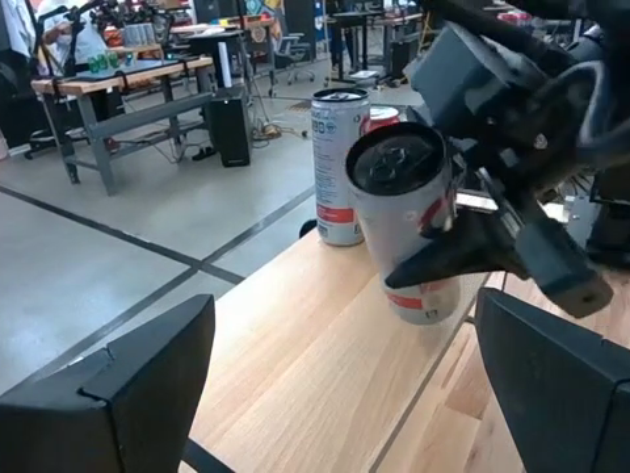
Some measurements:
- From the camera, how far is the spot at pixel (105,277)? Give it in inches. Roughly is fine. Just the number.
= 88
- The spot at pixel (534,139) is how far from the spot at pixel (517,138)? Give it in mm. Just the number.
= 10
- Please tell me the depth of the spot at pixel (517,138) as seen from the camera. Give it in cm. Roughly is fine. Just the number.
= 20
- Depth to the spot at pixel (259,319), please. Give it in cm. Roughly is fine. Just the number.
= 36
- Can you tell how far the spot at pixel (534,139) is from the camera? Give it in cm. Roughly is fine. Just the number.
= 20
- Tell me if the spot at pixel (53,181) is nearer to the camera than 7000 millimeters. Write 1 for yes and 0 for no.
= 1
